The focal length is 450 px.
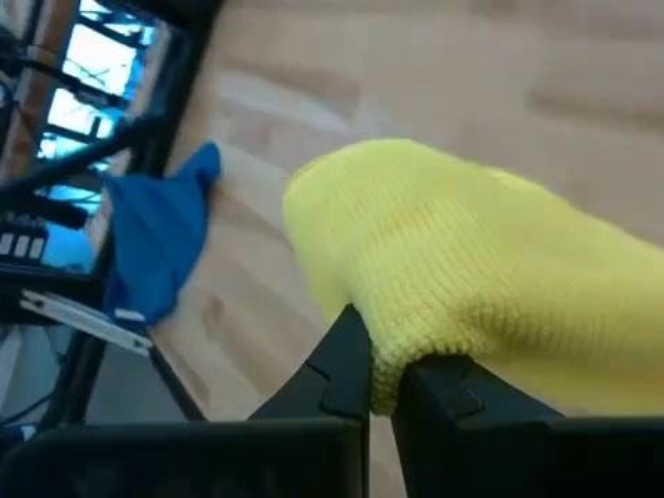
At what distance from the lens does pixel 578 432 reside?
3.6 cm

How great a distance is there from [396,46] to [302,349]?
0.756 feet

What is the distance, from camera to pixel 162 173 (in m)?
0.555

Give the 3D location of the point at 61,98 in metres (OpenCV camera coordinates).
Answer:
(-0.781, -0.434, 1.308)

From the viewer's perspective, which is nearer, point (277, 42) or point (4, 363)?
point (277, 42)

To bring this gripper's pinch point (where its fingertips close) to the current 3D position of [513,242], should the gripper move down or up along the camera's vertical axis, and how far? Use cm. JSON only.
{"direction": "up", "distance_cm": 2.0}

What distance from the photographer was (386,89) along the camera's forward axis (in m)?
0.318

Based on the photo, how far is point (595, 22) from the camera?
0.225 metres

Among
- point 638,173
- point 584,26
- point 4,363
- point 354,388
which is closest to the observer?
point 354,388

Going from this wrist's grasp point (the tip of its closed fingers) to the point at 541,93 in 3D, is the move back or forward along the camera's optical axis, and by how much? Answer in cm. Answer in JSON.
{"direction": "forward", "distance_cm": 13.0}

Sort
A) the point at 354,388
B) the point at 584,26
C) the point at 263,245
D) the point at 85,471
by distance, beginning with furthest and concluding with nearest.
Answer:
1. the point at 263,245
2. the point at 584,26
3. the point at 354,388
4. the point at 85,471

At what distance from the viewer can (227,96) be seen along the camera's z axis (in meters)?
0.475

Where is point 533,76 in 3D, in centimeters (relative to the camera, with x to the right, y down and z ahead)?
(11.1, -9.5, 24.4)

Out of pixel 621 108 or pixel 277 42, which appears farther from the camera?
pixel 277 42

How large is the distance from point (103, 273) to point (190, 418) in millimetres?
236

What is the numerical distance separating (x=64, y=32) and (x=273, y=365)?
134.8cm

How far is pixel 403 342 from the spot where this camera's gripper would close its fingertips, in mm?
27

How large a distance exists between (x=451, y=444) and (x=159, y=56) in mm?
604

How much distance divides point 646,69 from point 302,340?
265 mm

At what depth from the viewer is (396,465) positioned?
0.265 m

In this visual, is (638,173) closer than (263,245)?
Yes

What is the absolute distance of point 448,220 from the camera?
110 mm

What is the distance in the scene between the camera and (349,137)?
337mm

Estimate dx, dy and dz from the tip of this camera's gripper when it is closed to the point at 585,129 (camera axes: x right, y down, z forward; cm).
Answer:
(11.4, -7.8, 11.1)

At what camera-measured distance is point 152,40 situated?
56.3cm

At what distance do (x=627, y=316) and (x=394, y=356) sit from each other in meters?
0.070

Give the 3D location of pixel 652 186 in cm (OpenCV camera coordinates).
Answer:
(14.4, -2.8, 19.6)
